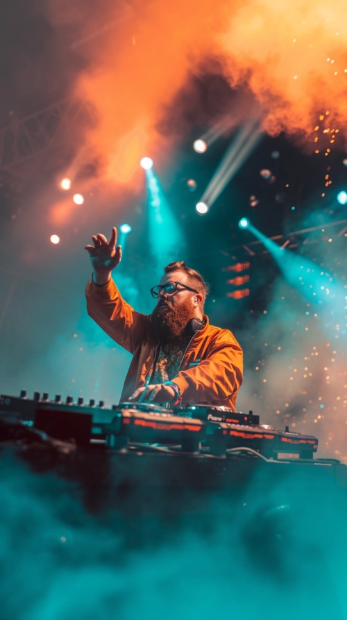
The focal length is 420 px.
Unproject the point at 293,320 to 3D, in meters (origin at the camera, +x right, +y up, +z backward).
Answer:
(1.99, -0.17, -6.94)

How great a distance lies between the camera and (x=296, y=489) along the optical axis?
4.17 feet

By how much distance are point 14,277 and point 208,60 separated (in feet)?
14.5

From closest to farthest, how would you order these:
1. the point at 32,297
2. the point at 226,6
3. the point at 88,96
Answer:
the point at 226,6 < the point at 88,96 < the point at 32,297

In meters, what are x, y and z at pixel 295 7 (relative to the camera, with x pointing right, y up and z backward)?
(0.99, 2.45, -3.42)

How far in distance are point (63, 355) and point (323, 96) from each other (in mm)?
6139

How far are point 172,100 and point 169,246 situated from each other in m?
2.83

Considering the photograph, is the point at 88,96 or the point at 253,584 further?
the point at 88,96

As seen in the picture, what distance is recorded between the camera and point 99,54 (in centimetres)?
462

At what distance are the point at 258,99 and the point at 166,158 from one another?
1.97m

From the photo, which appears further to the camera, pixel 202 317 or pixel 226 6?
pixel 226 6

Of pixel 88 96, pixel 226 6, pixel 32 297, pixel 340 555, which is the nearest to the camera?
pixel 340 555

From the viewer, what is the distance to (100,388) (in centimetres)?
890

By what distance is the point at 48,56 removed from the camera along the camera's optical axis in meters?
4.43

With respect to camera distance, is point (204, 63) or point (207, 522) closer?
point (207, 522)

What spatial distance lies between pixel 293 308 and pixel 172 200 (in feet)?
8.77

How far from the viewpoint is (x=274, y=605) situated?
106 centimetres

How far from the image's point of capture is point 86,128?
5.78m

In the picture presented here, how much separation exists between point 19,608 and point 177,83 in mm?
5163

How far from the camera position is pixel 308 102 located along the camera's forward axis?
4168 mm

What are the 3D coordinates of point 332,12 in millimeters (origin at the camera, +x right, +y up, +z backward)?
(1232, 2311, -3264)

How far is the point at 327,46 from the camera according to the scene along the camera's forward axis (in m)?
3.56

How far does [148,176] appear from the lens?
6.62 meters
